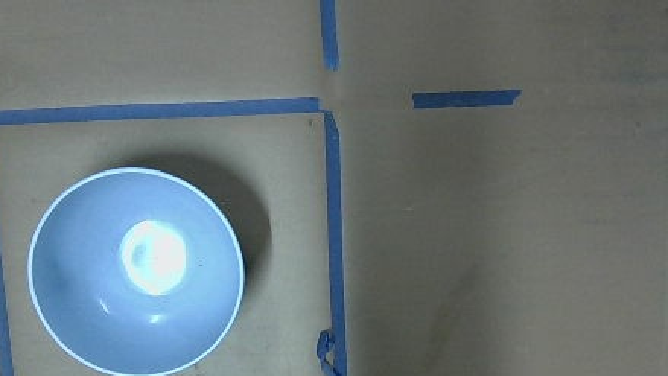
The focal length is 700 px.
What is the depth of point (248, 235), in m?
0.496
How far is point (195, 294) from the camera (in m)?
0.496
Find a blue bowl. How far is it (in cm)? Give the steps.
Location: (134, 273)
Opposite edges: (59, 196), (212, 349)
Span in pixels = sqrt((212 - 59)^2 + (349 - 196)^2) = 216 px
Actual span ≈ 13.9 cm
Depth = focal length * actual span / span in pixels = 700 * 13.9 / 216 = 45.0 cm
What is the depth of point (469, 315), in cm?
50.6
